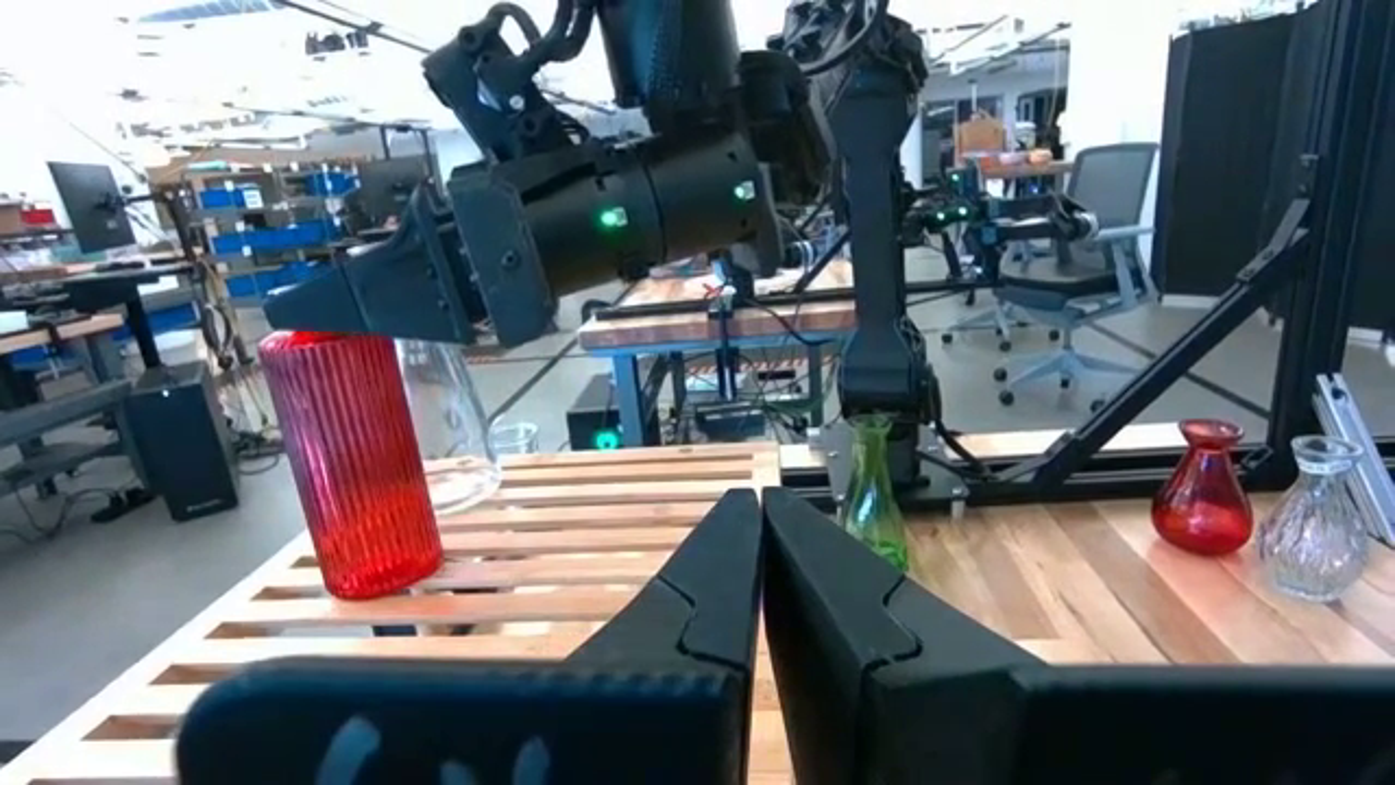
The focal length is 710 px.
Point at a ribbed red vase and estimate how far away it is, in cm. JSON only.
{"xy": [332, 371], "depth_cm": 28.7}
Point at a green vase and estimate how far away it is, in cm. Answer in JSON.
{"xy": [868, 513], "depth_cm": 58.2}
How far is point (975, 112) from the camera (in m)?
4.571
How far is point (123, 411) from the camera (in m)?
2.879
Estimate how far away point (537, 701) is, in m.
0.034
